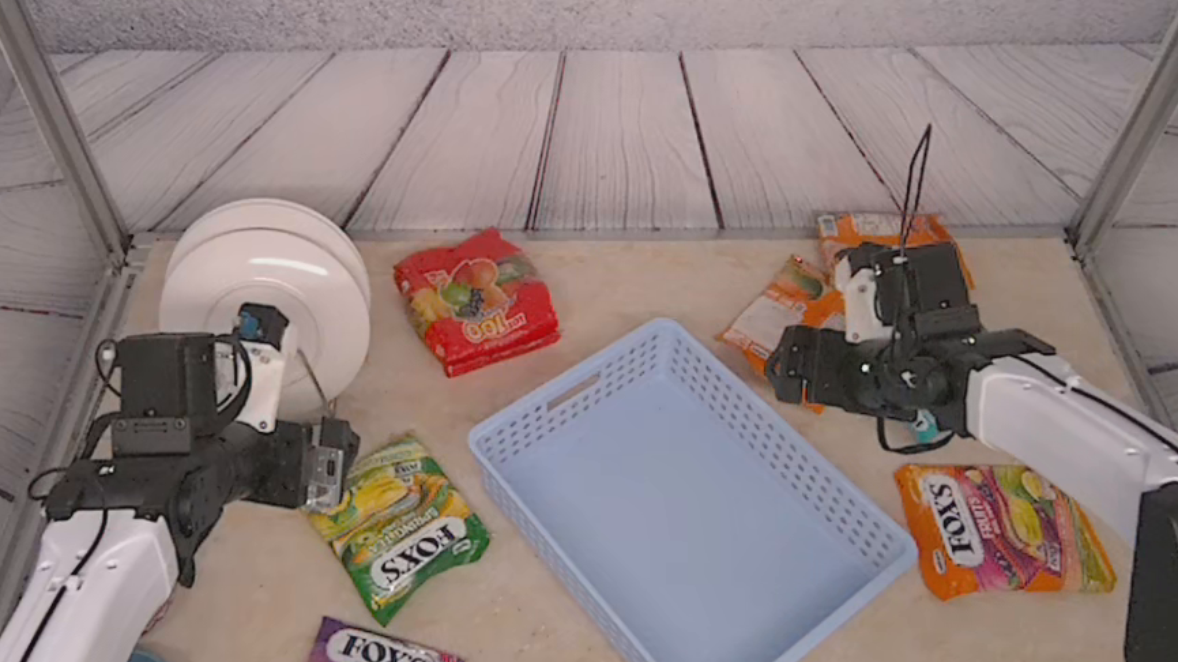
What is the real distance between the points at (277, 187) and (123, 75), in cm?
20.5
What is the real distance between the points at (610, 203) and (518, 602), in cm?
50.6
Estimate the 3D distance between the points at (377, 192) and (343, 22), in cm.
22.9
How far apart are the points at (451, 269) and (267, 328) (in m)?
0.396
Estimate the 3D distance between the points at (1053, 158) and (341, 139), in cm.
82.0
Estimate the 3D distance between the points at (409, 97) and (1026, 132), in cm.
69.4
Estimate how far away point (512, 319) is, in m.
1.096
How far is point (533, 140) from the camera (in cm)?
115.9
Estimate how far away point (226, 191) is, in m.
1.221
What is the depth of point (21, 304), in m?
1.070
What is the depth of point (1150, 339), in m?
1.183
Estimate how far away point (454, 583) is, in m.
0.952
